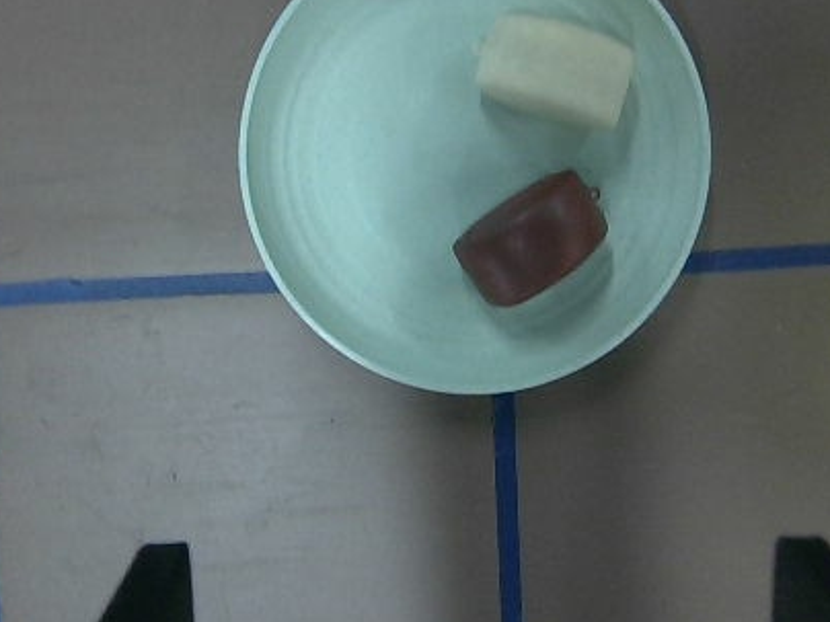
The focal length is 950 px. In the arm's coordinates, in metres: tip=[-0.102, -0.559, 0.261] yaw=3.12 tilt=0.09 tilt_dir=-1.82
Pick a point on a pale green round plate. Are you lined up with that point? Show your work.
Pale green round plate: pixel (376, 152)
Where the gripper would land: (424, 337)
Gap right in the picture ≈ -0.019 m
Gap up in the picture ≈ 0.083 m
Picture right, in the arm's axes = (cos(yaw), sin(yaw)) = (cos(3.12), sin(3.12)) = (-1.000, 0.022)
Picture up, in the arm's axes = (-sin(yaw), cos(yaw)) = (-0.022, -1.000)
Move = gap right × picture right + gap up × picture up = -0.019 × (-1.000, 0.022) + 0.083 × (-0.022, -1.000) = (0.017, -0.083) m
Goal = tip + move = (-0.102, -0.559) + (0.017, -0.083) = (-0.085, -0.642) m
Distance to move = √(0.017² + (-0.083)²) = 0.085 m
Lined up (within 0.02 m)? 0.085 ≥ 0.02, so no
